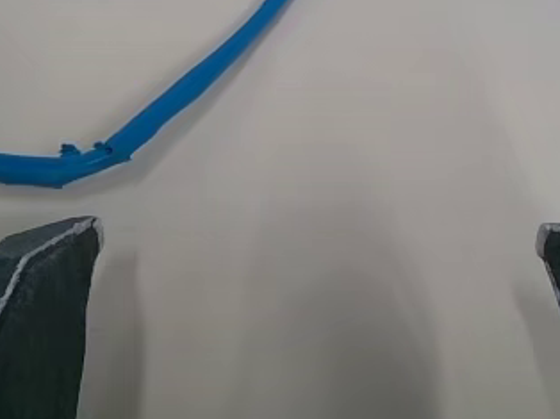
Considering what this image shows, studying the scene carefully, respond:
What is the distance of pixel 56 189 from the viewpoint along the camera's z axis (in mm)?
120

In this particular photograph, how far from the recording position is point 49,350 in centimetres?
7.7

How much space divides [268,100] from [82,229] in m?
0.061

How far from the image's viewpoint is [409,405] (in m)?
0.110

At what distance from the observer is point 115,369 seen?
104 millimetres

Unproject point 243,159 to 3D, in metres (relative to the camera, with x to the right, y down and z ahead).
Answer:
(-0.007, -0.010, 0.135)

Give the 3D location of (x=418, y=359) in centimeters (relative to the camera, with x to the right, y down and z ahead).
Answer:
(2.2, 2.4, 11.6)

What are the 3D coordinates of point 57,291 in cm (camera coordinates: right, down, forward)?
(-2.6, 1.0, 8.2)

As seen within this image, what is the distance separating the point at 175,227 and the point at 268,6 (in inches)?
2.80

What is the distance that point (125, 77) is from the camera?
14.2cm

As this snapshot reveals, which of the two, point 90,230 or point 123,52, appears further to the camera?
point 123,52

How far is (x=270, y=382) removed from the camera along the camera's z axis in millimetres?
108

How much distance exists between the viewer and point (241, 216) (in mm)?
127

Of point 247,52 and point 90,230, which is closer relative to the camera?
point 90,230

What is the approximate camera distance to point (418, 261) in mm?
129

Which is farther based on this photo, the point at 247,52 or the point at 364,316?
the point at 247,52

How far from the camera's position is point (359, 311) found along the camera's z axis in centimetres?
12.0

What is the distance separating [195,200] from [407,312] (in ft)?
0.137

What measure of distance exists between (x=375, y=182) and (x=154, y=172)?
4.3cm

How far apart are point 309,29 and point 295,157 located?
4.6cm
